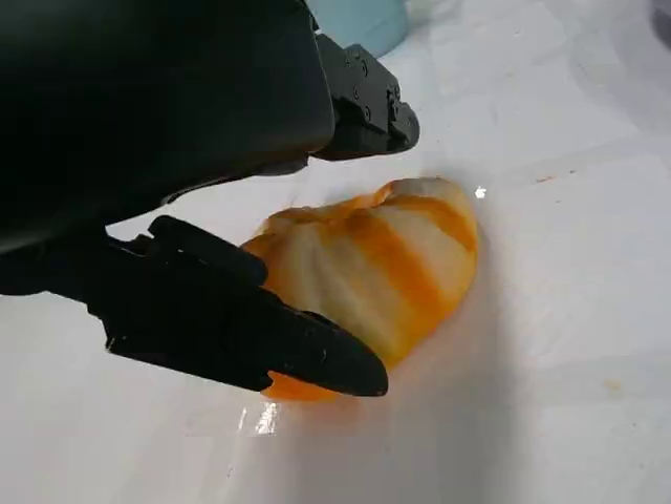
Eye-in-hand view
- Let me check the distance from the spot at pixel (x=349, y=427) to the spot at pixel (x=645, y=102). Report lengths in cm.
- 19.0 centimetres
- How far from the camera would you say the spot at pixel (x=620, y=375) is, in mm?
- 119 millimetres
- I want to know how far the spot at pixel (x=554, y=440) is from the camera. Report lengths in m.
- 0.116 metres
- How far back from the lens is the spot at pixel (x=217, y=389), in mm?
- 199 millimetres
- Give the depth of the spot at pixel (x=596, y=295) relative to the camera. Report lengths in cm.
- 13.8 centimetres
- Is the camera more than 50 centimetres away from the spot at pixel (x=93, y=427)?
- No
